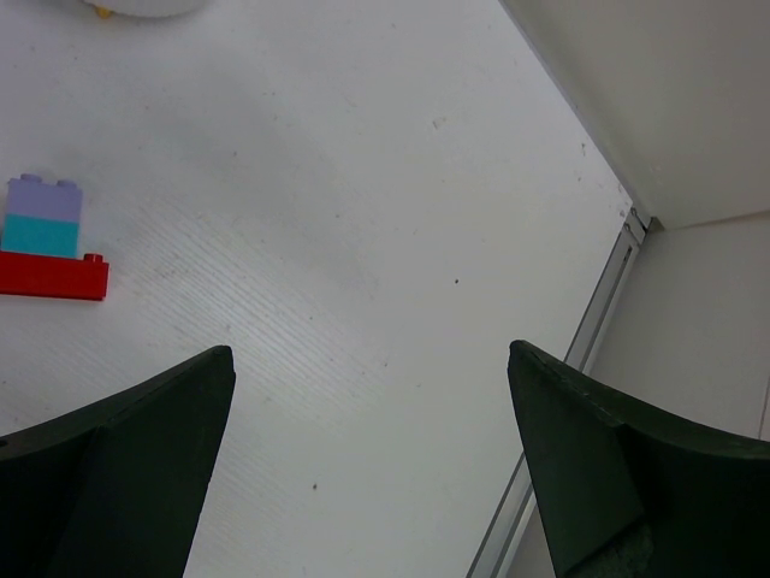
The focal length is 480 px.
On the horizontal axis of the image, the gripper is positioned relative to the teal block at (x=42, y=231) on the right.
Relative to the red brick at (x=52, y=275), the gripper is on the right.
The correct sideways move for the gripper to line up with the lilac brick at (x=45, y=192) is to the left.
